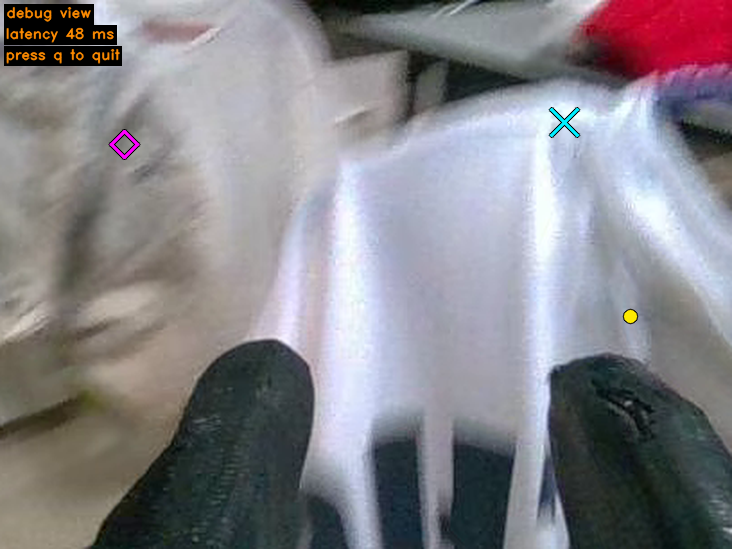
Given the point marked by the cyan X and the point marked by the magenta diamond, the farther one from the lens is the point marked by the magenta diamond.
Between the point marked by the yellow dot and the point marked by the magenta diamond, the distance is 53 cm.
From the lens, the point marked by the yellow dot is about 22 cm away.
